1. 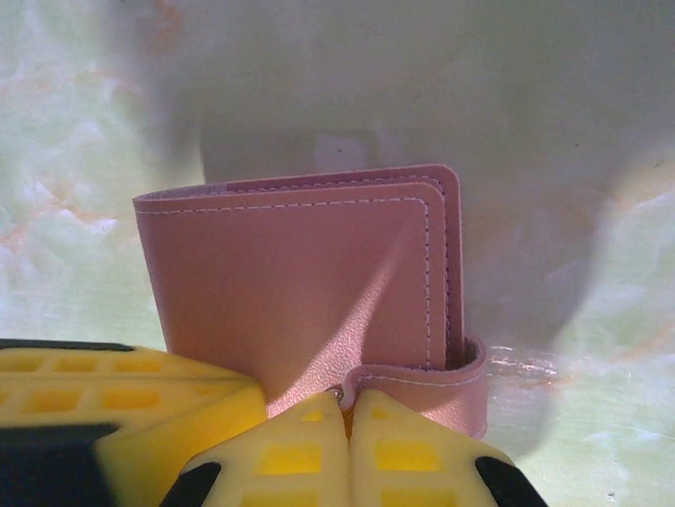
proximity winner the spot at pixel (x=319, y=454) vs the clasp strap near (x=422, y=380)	spot at pixel (x=319, y=454)
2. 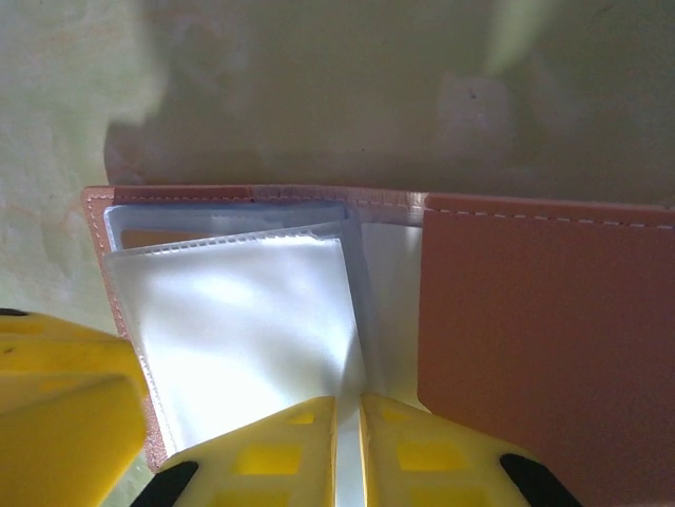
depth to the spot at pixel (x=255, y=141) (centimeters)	9.4
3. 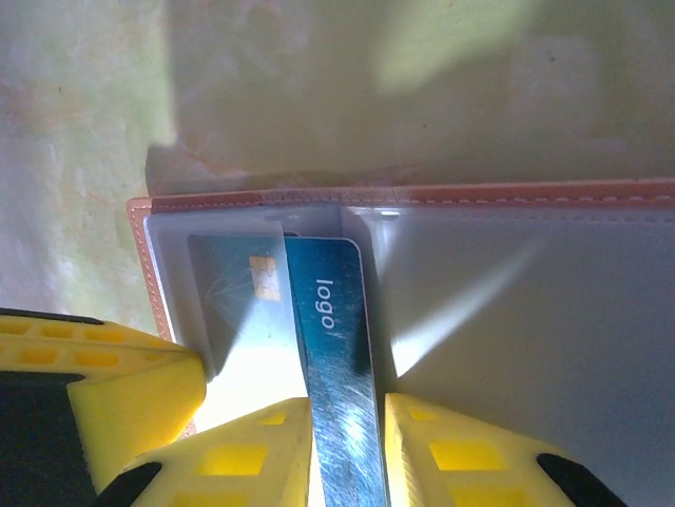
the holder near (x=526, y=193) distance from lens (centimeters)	7.1
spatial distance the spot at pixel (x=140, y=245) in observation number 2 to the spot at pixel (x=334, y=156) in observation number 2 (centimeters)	5.7
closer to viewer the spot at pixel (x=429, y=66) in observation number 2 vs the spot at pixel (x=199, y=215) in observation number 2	spot at pixel (x=429, y=66) in observation number 2
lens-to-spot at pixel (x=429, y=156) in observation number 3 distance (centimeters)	7.9
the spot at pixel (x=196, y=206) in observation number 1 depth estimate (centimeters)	8.9
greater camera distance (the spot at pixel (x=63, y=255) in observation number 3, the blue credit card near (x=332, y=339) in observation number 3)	spot at pixel (x=63, y=255) in observation number 3
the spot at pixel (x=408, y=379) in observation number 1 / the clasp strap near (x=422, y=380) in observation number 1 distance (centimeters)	0.3
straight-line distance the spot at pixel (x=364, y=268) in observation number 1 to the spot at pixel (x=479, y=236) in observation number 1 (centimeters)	3.0
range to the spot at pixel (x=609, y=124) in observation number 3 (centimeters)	6.2
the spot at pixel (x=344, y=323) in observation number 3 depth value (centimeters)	9.5
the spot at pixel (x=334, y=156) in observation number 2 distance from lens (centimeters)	8.7
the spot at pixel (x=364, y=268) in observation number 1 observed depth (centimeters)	8.6
